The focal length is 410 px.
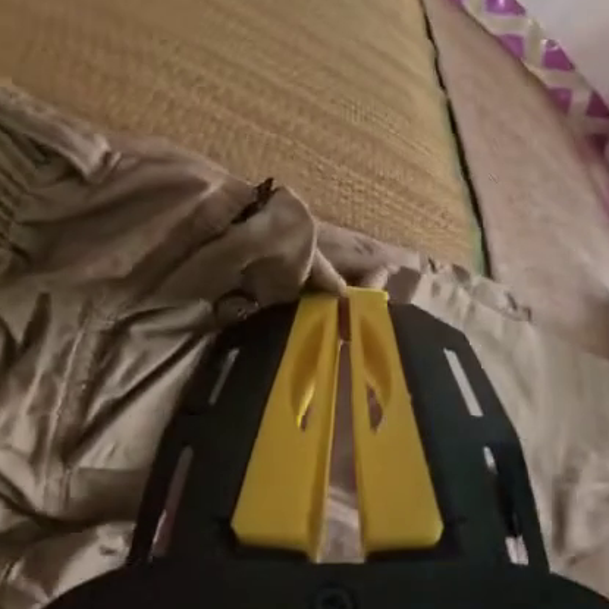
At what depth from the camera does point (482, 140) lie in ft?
2.99

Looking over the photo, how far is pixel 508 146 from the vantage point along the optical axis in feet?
3.37

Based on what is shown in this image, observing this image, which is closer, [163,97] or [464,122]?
[163,97]

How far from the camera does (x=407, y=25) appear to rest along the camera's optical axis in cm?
96.9

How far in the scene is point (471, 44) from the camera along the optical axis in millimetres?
1350

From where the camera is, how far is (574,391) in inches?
27.17

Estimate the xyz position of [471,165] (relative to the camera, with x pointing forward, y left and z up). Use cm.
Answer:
(79.9, -35.1, 29.5)

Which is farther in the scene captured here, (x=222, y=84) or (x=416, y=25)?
(x=416, y=25)

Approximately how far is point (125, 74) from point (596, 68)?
270.9cm

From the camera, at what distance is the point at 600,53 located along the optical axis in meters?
1.77

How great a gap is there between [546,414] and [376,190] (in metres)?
0.47

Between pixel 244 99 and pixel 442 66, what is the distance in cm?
78.7

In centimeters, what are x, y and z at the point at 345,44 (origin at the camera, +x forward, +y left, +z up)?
(70.2, -7.1, 49.9)

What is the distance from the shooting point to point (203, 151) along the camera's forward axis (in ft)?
1.38

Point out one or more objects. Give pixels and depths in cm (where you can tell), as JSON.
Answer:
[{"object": "light brown pants", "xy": [77, 333]}, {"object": "woven straw mat", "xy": [121, 11], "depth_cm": 42.7}]

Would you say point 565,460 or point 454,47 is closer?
point 565,460

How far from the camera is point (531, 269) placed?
0.77 m

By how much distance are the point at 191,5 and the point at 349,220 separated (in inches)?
15.84
